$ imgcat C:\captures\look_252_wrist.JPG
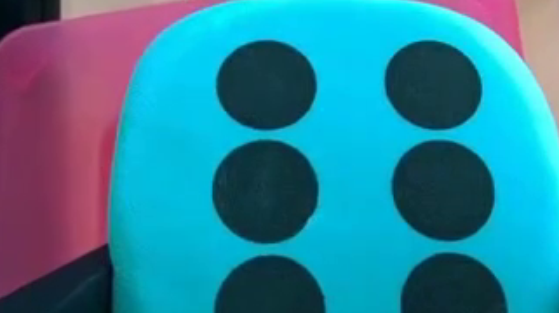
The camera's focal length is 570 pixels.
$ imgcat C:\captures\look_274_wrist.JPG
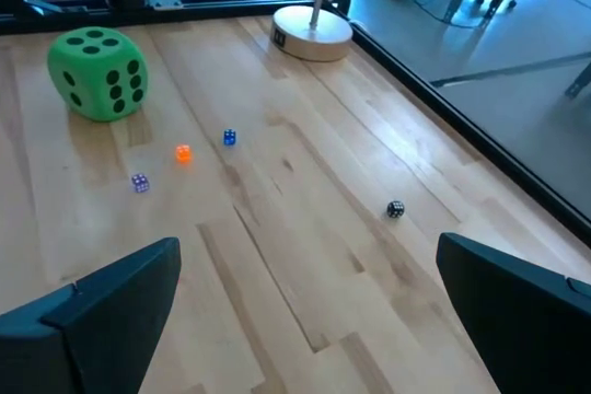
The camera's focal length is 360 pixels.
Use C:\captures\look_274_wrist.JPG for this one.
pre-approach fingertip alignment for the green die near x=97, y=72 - Left 208 mm; up 46 mm
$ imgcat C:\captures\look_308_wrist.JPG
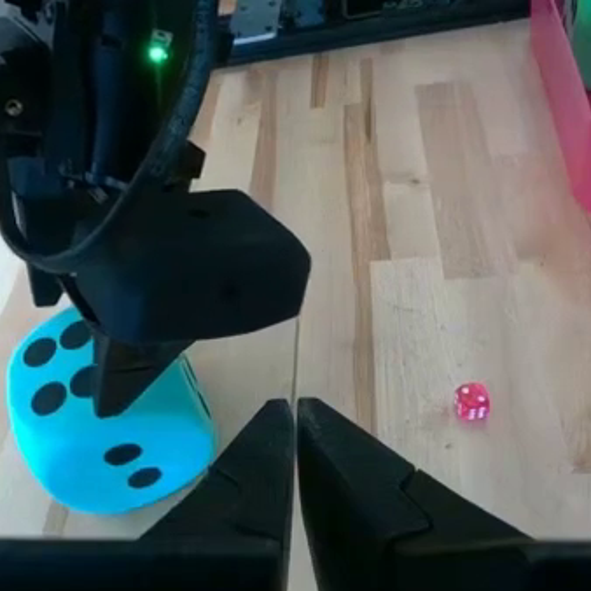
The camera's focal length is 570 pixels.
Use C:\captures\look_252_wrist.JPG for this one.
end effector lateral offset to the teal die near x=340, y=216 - Left 3 mm
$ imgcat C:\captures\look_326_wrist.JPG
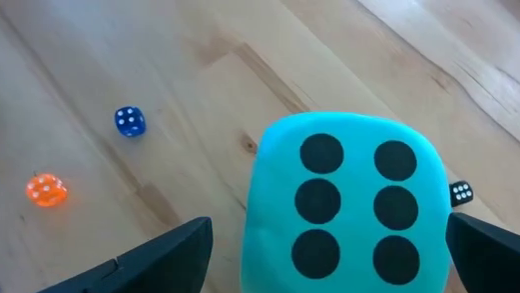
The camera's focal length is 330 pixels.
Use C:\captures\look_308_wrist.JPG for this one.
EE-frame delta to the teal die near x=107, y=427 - Left 69 mm; down 72 mm; forward 117 mm
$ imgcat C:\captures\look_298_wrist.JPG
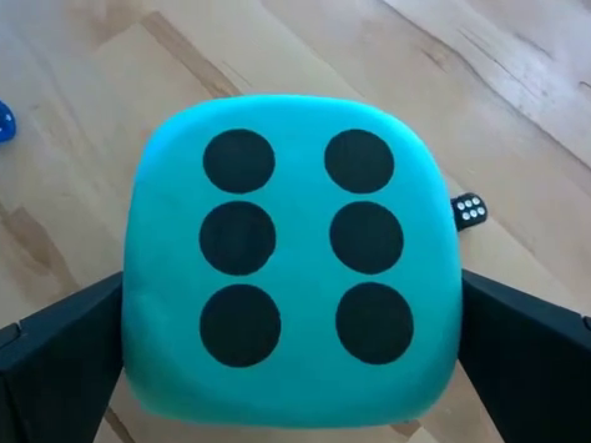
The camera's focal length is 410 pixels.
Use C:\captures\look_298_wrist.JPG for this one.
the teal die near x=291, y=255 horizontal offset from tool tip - Left 3 mm
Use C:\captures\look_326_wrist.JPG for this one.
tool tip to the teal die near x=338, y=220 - 10 mm
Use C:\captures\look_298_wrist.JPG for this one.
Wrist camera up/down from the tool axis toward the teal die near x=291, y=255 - Up
